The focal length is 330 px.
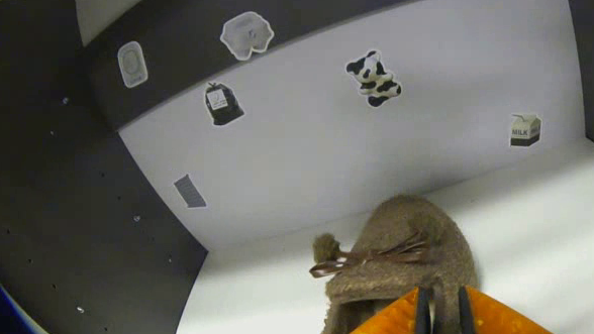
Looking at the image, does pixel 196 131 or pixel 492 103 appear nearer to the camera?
pixel 492 103

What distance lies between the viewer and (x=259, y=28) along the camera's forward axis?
10.37 inches

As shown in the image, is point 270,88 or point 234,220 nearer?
point 270,88

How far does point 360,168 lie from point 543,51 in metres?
0.227

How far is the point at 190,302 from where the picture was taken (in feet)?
1.145

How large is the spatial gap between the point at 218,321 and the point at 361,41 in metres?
0.336

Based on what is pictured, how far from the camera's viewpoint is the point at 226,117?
0.315 metres

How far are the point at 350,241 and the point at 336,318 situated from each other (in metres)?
0.163

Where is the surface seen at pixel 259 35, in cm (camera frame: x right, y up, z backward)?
(-4.2, 12.7, -26.7)

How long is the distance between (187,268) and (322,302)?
0.655ft

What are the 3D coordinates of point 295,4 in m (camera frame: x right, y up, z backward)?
(-0.013, 0.153, -0.246)

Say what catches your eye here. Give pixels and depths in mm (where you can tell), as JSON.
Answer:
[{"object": "white shelf", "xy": [592, 241], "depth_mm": 159}, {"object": "brown fuzzy shoe", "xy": [400, 256]}]

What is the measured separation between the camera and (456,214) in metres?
0.275

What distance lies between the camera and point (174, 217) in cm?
40.0

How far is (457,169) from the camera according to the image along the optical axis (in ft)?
0.992

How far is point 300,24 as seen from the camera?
0.255m

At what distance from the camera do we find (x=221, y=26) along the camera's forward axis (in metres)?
0.268

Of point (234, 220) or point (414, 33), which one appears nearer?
point (414, 33)
